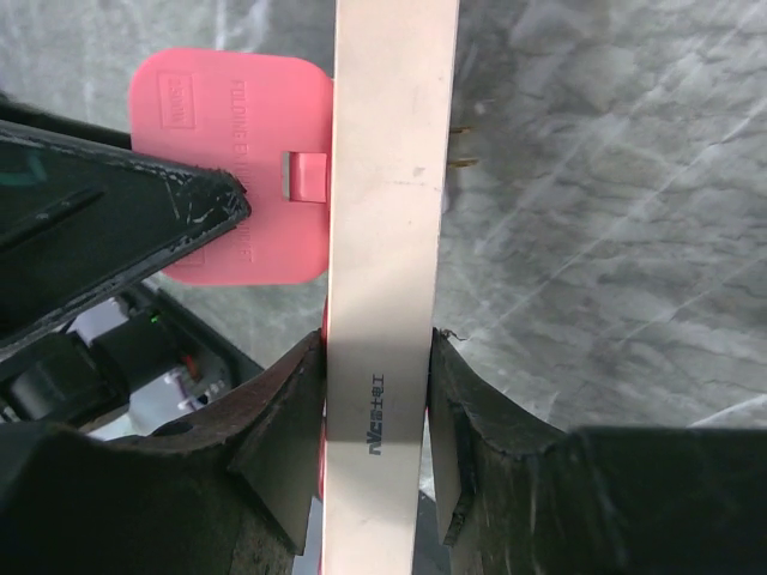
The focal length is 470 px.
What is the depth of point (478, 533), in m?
0.06
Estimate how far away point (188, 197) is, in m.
0.12
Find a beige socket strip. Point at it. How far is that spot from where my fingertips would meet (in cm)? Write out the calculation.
Where the fingertips would meet: pixel (375, 343), depth ≈ 14.9 cm
Beige socket strip: pixel (396, 44), depth ≈ 10.9 cm
Forward = object depth - fingertip depth = 10.9 - 14.9 = -4.0 cm
Right of the fingertips ≈ 0.6 cm
Down from the fingertips ≈ -7.5 cm
Total distance = √(forward² + right² + down²) = √((-4.0)² + 0.6² + (-7.5)²) = 8.5 cm
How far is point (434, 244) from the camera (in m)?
0.12
